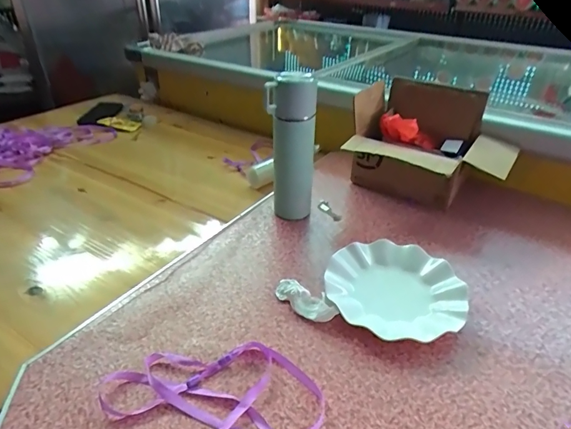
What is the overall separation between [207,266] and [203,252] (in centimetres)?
3.6

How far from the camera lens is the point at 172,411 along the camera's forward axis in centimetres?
41.3

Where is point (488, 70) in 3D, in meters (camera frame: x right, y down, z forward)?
(0.887, -0.628, 1.745)

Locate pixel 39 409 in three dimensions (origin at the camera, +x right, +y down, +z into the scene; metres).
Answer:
(-0.255, 0.202, 0.415)

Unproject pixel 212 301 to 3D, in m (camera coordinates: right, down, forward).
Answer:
(-0.099, 0.118, 0.545)

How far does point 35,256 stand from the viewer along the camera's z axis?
2.381 feet

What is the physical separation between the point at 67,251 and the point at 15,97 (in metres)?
1.89

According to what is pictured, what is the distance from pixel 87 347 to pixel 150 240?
0.34 m

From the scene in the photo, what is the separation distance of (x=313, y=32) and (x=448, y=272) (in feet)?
5.52

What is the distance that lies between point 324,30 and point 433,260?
1.65 m

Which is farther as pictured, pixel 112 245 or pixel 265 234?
pixel 112 245

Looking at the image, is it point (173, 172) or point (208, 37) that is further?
point (208, 37)

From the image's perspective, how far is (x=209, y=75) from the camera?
1140 millimetres

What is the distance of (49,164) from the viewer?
94.6 centimetres

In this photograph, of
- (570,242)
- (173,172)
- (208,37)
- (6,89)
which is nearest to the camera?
(570,242)

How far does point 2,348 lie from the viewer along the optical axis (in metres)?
0.52

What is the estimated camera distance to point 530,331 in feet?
1.65

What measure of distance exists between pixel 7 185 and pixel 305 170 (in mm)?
694

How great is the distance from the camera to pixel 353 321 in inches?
19.30

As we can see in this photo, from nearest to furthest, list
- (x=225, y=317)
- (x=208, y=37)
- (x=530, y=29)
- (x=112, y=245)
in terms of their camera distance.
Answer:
1. (x=225, y=317)
2. (x=112, y=245)
3. (x=208, y=37)
4. (x=530, y=29)

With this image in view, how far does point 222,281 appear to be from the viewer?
57.8 cm

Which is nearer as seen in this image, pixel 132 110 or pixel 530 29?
pixel 132 110

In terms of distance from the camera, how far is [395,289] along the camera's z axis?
0.55m
